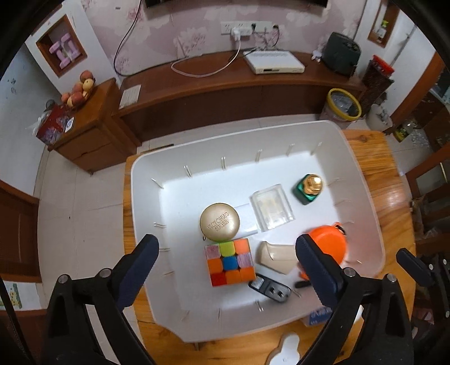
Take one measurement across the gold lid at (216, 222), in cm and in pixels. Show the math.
Physical span ≈ 5.2 cm
Endpoints: (199, 222), (239, 222)
Apparent span = 239 - 199 = 40 px
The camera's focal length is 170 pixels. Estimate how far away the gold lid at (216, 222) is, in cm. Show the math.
Distance from the camera = focal length · physical span / apparent span = 170 · 5.2 / 40 = 22.1 cm
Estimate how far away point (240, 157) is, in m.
0.268
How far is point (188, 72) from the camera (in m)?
0.817
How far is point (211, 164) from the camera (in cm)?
26.8
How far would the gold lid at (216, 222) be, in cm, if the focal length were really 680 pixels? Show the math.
Distance from the camera = focal length · physical span / apparent span = 680 · 5.2 / 40 = 88.4 cm
